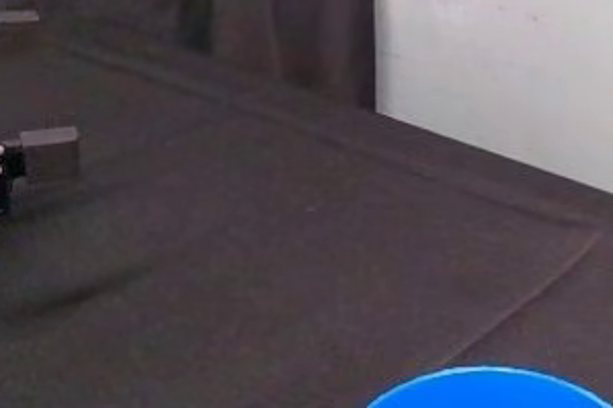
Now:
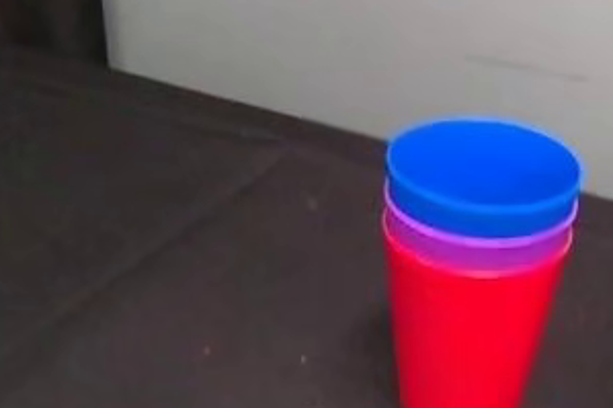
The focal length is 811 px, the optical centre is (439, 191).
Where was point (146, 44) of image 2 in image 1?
[417, 87]
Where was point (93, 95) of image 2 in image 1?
[374, 150]
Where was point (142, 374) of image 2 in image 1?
out of view
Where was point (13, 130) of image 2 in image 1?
[291, 188]
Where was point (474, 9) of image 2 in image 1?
out of view
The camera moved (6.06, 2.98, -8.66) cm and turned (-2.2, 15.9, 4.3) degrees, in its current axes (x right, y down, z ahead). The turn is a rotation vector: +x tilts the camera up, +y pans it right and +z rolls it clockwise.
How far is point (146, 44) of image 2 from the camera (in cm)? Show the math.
In image 1: (417, 87)
Lens distortion: small
Without the rotation = (417, 87) rotated by (2.2, -15.9, -4.3) degrees = (174, 60)
Disparity in x = 174 − 146 = 28 px
Pixels from centre = 174 − 439 = -265 px
Depth = (focal length × move right − pixels from centre × move ahead) ÷ disparity = (811 × 6.06 − (-265) × (-8.66)) ÷ 28 = (4914.66 − 2294.9) ÷ 28 = 2619.76 ÷ 28 = 93.6 cm
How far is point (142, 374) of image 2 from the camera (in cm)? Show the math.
In image 1: out of view, so can't triangulate
Depth by eye ≈ 31.3 cm
